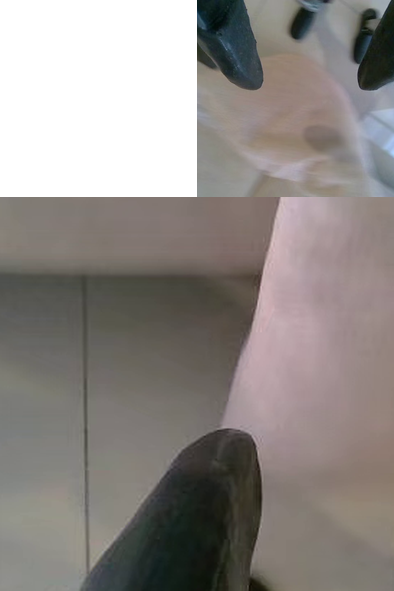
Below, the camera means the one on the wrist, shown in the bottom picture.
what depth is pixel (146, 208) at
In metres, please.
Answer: 0.333
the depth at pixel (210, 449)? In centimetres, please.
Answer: 8.6
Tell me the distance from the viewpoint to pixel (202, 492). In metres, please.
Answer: 0.073
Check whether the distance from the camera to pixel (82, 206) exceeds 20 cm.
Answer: yes
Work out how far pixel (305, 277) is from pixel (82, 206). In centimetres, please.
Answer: 15.4
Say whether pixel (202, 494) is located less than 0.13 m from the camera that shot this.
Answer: yes
